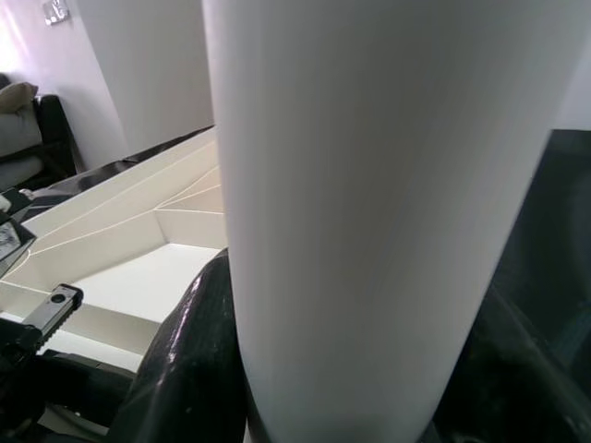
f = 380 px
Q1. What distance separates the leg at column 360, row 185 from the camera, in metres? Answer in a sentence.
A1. The camera is separated from the leg at column 360, row 185 by 0.047 m.

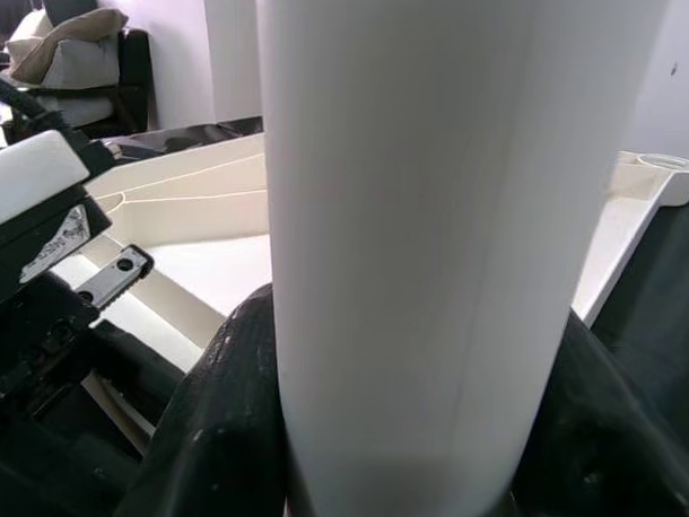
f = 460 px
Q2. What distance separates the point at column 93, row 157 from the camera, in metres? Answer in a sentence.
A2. The camera is separated from the point at column 93, row 157 by 0.108 m.

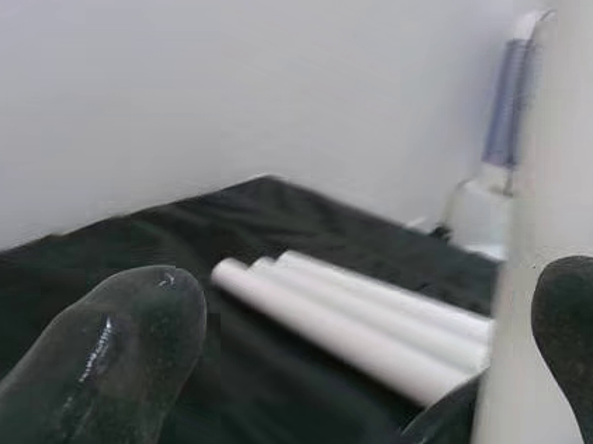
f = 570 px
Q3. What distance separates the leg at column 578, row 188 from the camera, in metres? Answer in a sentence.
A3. The camera is separated from the leg at column 578, row 188 by 0.154 m.

